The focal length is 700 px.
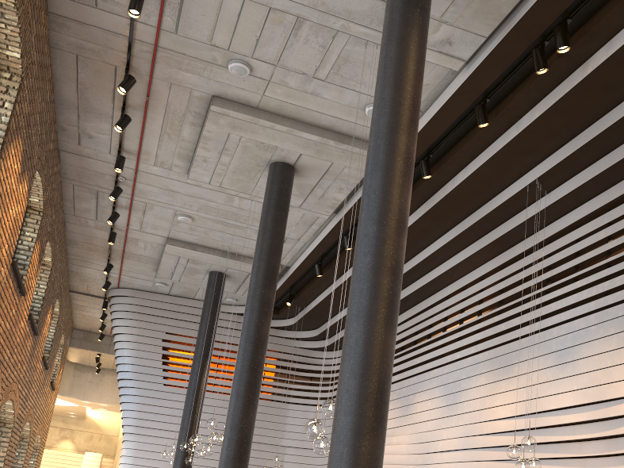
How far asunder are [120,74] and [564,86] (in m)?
5.20

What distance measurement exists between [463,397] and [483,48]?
5248 millimetres

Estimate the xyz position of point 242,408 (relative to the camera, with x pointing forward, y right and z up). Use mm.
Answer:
(8713, -889, -2203)

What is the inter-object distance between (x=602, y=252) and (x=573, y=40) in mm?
2565

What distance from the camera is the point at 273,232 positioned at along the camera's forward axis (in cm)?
967

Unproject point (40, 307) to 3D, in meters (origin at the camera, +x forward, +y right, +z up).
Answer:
(13.07, -5.05, -1.37)

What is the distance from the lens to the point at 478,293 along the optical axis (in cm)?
1110

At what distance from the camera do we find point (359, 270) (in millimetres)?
5025

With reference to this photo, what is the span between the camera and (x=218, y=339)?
684 inches

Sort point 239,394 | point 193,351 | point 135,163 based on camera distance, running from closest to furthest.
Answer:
point 239,394
point 135,163
point 193,351

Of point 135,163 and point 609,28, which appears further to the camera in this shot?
point 135,163

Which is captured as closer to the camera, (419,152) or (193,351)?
(419,152)

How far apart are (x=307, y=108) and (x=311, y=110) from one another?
0.07 metres

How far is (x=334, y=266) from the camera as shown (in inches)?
529

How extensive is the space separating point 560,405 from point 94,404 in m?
24.7

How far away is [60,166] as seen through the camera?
1157 centimetres

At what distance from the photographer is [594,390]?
24.7ft

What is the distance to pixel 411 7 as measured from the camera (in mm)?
5840

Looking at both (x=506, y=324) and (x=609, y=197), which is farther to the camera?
(x=506, y=324)

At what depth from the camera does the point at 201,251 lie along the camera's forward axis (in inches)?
549

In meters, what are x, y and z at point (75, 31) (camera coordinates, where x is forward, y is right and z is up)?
(8.27, -2.66, 2.26)

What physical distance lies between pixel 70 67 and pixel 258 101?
7.60ft

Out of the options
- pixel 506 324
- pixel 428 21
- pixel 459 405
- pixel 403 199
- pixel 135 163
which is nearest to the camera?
pixel 403 199
